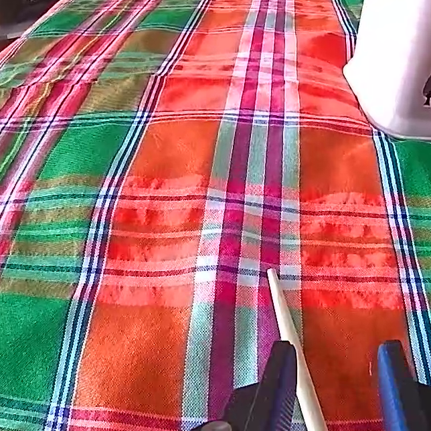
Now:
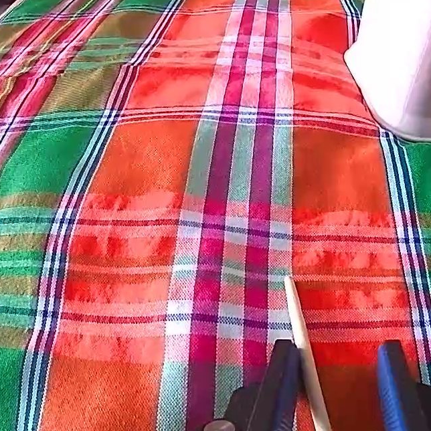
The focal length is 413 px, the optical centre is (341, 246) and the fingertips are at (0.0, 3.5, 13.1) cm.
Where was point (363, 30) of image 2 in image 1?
[359, 46]
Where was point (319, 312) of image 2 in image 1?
[322, 268]
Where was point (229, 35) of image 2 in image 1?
[242, 52]
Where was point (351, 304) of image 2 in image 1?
[349, 264]
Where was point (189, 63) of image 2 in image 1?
[208, 75]
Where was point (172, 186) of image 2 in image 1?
[200, 171]
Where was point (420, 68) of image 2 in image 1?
[406, 76]
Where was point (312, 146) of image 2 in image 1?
[315, 143]
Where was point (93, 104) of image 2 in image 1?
[127, 107]
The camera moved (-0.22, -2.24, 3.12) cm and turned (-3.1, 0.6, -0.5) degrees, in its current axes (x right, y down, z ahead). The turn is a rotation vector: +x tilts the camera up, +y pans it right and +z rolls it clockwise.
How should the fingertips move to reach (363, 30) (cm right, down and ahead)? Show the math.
Match in image 1: (359, 46)
Lens distortion: too large to triangulate
Estimated depth: about 22.3 cm
Right of the camera: about 1.4 cm
Down from the camera: about -12.9 cm
From the fingertips = (right, down, depth) - fingertips = (1.4, -12.9, 22.3) - (0.0, 3.5, 13.1) = (1.4, -16.4, 9.2) cm
If I closed now, would that point be between the fingertips? no
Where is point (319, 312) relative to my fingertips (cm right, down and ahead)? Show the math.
Match in image 1: (322, 268)
Lens distortion: small
With the camera's turn undone = (322, 268) rotated by (3.1, -0.6, 0.5) degrees = (318, 245)
Shift in y = 245 - 312 = -67 px
Pixels from centre = 245 - 246 = -1 px
Depth = (focal length * move down - pixels from centre * move ahead) / shift = (413 * (-2.24) - (-1) * 3.12) / (-67) = (-925.12 - (-3.12)) / (-67) = -922 / (-67) = 13.8 cm
Right of the camera = (x - centre x) * depth / focal length = (319 - 341) * 13.8 / 413 = -0.7 cm
Down from the camera = (y - centre y) * depth / focal length = (312 - 246) * 13.8 / 413 = 2.2 cm
From the fingertips = (right, down, depth) - fingertips = (-0.7, 2.2, 13.8) - (0.0, 3.5, 13.1) = (-0.7, -1.3, 0.7) cm
If I closed now, would that point be between the fingertips? maybe
